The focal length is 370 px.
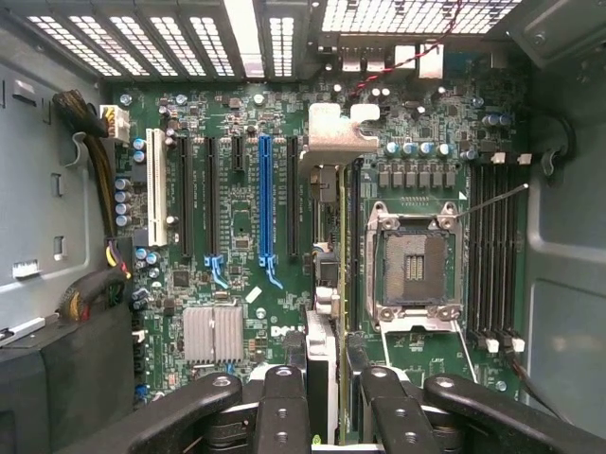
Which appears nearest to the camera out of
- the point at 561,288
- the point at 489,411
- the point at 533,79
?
the point at 489,411

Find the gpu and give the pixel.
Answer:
(323, 326)

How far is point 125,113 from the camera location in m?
0.27

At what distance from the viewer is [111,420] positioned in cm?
23.7

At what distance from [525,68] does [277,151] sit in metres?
0.20

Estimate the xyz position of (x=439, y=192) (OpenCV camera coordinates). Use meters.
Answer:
(0.108, -0.031, 0.292)

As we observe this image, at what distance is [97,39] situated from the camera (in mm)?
210

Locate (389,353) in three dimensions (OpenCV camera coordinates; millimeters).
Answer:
(70, 97, 297)

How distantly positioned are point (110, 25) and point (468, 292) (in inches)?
11.80

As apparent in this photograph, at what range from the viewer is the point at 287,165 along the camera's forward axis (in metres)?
0.28

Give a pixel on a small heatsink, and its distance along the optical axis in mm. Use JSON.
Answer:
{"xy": [213, 333], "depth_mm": 285}

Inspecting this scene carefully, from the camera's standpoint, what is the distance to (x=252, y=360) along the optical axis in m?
0.29

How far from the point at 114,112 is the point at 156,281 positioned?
0.13 m

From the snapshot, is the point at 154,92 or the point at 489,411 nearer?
the point at 489,411

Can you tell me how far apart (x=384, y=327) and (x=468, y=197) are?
0.12m

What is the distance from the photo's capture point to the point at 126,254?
27.3 centimetres

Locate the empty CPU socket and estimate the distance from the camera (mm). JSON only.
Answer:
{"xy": [412, 264], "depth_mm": 293}

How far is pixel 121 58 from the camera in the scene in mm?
236

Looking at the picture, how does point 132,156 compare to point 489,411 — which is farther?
point 132,156

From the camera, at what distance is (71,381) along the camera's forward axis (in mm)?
195
